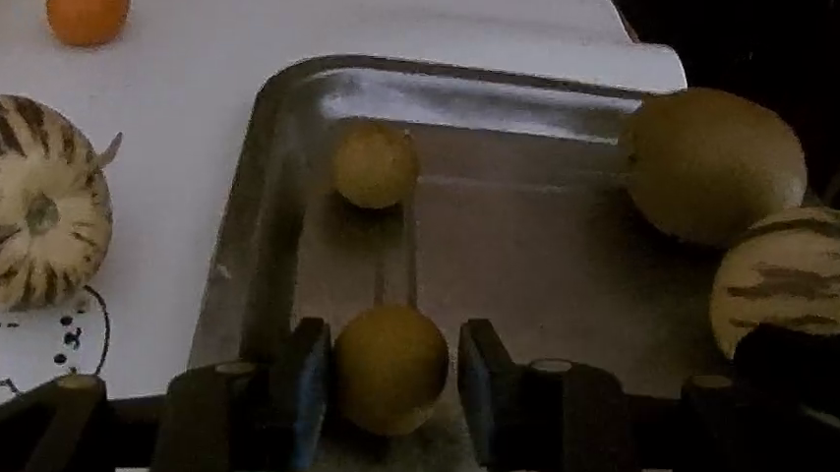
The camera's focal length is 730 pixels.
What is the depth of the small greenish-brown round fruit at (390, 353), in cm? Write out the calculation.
Physical span ≈ 2.9 cm
Edge pixels: (390, 305), (390, 436)
Apparent span = 436 − 305 = 131 px
Distance = focal length × physical span / apparent span = 730 × 2.9 / 131 = 16.2 cm
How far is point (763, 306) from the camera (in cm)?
16.8
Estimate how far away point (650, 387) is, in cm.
18.6
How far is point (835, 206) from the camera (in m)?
0.78
